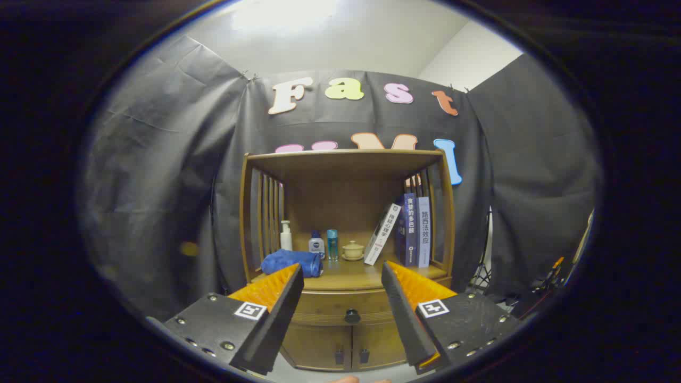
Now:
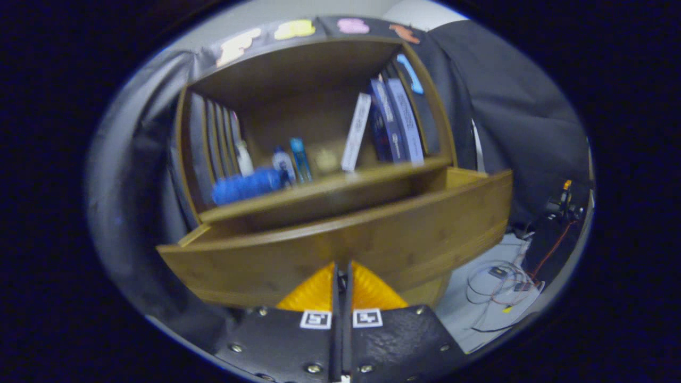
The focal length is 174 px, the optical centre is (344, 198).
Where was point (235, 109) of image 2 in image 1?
[283, 181]
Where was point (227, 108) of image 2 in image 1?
[277, 181]
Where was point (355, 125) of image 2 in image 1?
[383, 229]
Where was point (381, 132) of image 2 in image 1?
[402, 238]
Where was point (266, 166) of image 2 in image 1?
[303, 243]
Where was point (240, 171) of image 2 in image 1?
[281, 242]
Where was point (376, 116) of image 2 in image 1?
[401, 224]
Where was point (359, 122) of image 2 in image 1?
[387, 226]
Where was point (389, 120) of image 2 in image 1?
[410, 231]
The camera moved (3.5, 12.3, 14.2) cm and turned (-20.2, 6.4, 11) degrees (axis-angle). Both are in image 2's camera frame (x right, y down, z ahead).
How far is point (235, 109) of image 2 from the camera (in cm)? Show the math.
In image 1: (283, 181)
Lens distortion: too large to triangulate
Depth ~ 49.0 cm
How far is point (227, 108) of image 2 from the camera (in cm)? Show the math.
In image 1: (277, 181)
Lens distortion: too large to triangulate
Depth ~ 42.6 cm
